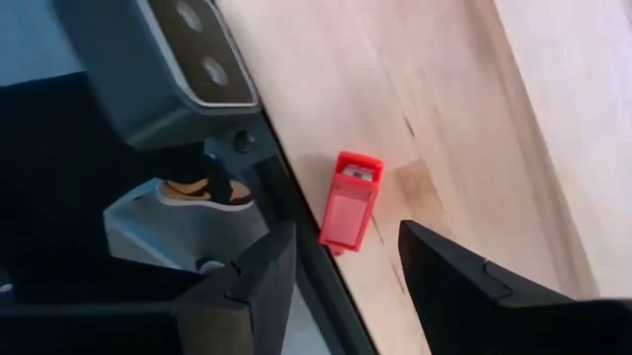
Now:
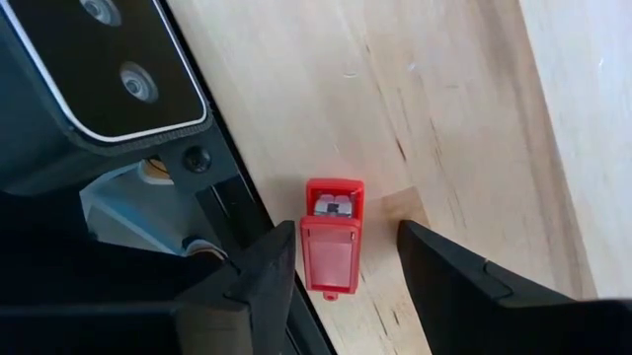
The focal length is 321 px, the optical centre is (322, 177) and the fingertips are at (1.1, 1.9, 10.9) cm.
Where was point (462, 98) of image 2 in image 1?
[458, 87]
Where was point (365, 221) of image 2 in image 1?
[381, 189]
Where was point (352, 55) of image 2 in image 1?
[368, 55]
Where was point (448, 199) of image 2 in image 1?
[451, 171]
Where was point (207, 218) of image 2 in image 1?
[252, 195]
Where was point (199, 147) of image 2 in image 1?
[246, 132]
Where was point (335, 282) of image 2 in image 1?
[345, 240]
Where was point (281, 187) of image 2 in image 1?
[314, 163]
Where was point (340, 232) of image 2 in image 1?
[361, 190]
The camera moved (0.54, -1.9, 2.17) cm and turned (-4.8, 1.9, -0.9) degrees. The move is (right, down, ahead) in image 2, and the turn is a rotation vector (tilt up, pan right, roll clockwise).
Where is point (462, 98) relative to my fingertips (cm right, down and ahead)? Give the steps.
In image 1: (458, 87)
Lens distortion: small
Corrected for the turn = (458, 87) rotated by (4.8, -1.9, 0.9) degrees = (451, 61)
Parallax in y = 61 - 98 = -37 px
Pixels from centre = 61 - 177 = -116 px
Depth = (focal length * move down - pixels from centre * move ahead) / parallax = (321 * (-1.9) - (-116) * 2.17) / (-37) = (-609.9 - (-251.72)) / (-37) = -358.18 / (-37) = 9.7 cm
Right of the camera = (x - centre x) * depth / focal length = (462 - 322) * 9.7 / 321 = 4.2 cm
Down from the camera = (y - centre y) * depth / focal length = (98 - 177) * 9.7 / 321 = -2.4 cm
Offset = (right, down, depth) - fingertips = (4.2, -2.4, 9.7) - (1.1, 1.9, 10.9) = (3.1, -4.3, -1.2) cm
Would the fingertips close on that exact spot? no
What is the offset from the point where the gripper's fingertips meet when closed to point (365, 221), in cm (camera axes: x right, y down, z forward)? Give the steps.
In image 1: (381, 189)
Lens distortion: small
Corrected for the turn = (381, 189) rotated by (4.8, -1.9, 0.9) degrees = (370, 163)
Parallax in y = 163 - 221 = -58 px
Pixels from centre = 163 - 177 = -14 px
Depth = (focal length * move down - pixels from centre * move ahead) / parallax = (321 * (-1.9) - (-14) * 2.17) / (-58) = (-609.9 - (-30.38)) / (-58) = -579.52 / (-58) = 10.0 cm
Right of the camera = (x - centre x) * depth / focal length = (365 - 322) * 10.0 / 321 = 1.3 cm
Down from the camera = (y - centre y) * depth / focal length = (221 - 177) * 10.0 / 321 = 1.4 cm
Offset = (right, down, depth) - fingertips = (1.3, 1.4, 10.0) - (1.1, 1.9, 10.9) = (0.2, -0.5, -0.9) cm
Would the fingertips close on that exact spot? yes
